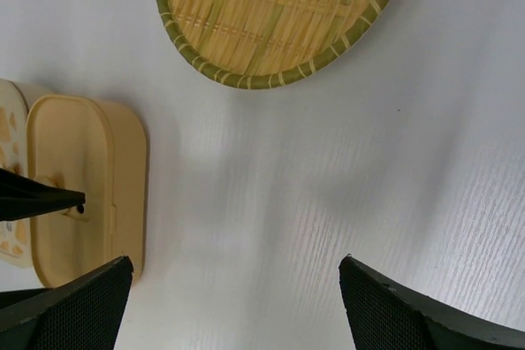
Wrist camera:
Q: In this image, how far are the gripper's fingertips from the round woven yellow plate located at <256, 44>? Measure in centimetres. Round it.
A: 16
